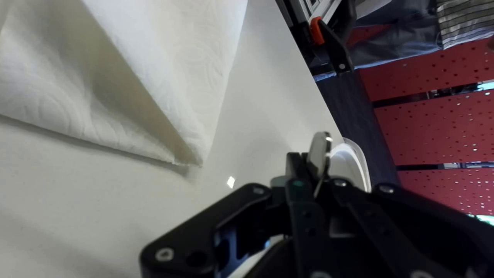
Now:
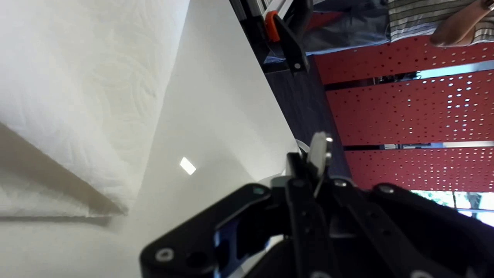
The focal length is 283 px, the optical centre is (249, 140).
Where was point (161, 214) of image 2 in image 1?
[225, 178]
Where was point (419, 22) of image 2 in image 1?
[474, 27]
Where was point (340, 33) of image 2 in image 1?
[387, 46]
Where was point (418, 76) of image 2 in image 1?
[479, 88]
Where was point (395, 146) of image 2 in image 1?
[457, 165]
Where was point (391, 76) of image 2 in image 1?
[447, 90]
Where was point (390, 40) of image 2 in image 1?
[442, 47]
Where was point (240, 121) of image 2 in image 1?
[289, 110]
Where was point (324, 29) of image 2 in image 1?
[370, 43]
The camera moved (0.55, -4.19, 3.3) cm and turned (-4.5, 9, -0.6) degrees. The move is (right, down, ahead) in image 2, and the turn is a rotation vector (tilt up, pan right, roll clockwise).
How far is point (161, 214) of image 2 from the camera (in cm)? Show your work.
In image 1: (225, 178)
Lens distortion: small
With the camera's turn undone = (225, 178) rotated by (4.5, -9, 0.6) degrees = (179, 156)
Disparity in y = 156 - 214 = -58 px
Pixels from centre = 156 - 140 = 16 px
Depth = (focal length * move down - pixels from centre * move ahead) / disparity = (283 * (-4.19) - 16 * 3.3) / (-58) = (-1185.77 - 52.8) / (-58) = -1238.57 / (-58) = 21.4 cm
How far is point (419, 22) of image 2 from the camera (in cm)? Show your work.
In image 1: (474, 27)
Lens distortion: small
With the camera's turn undone = (474, 27) rotated by (4.5, -9, 0.6) degrees = (416, 16)
Disparity in y = 16 - 22 = -6 px, too small to triangulate
Estimated depth ~ 146.2 cm
